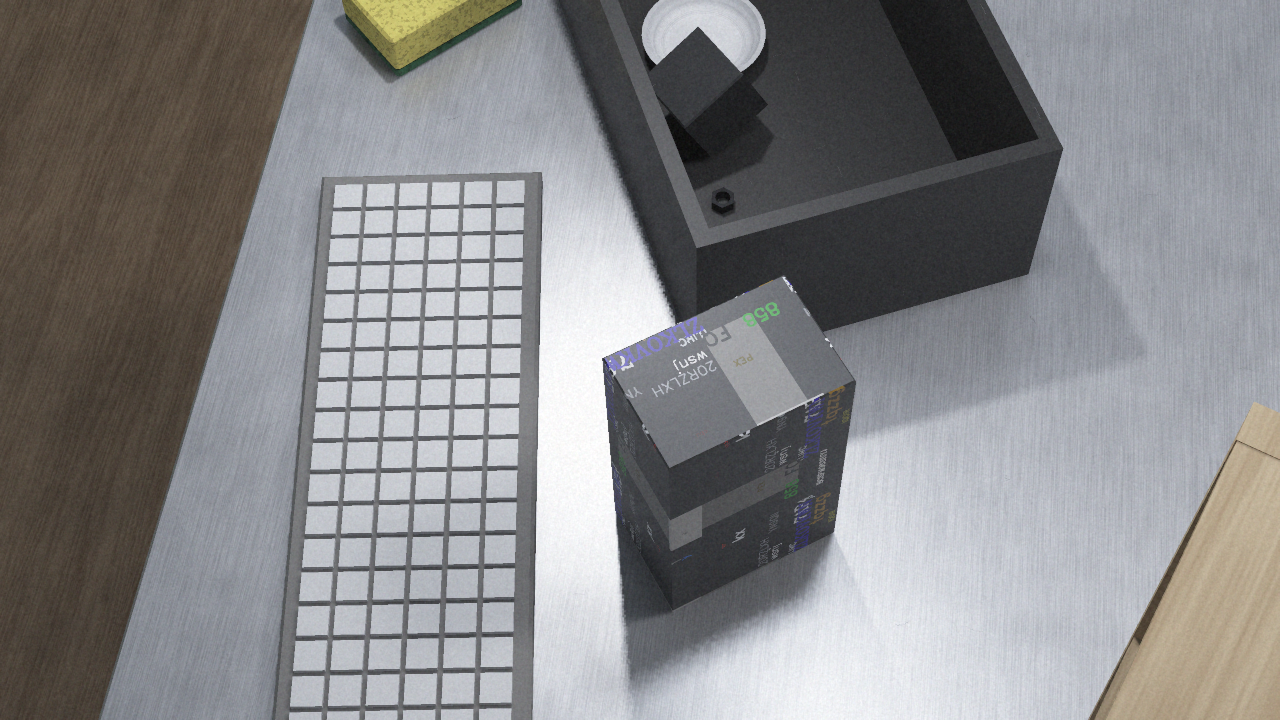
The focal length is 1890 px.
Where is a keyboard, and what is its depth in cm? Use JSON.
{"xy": [417, 454], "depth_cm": 101.7}
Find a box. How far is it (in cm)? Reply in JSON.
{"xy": [727, 440], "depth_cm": 85.2}
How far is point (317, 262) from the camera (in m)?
1.085
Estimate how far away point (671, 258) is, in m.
1.042
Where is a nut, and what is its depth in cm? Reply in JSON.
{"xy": [719, 195], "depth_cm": 111.1}
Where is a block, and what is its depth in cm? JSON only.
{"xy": [705, 91], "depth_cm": 108.6}
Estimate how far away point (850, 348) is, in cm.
106.3
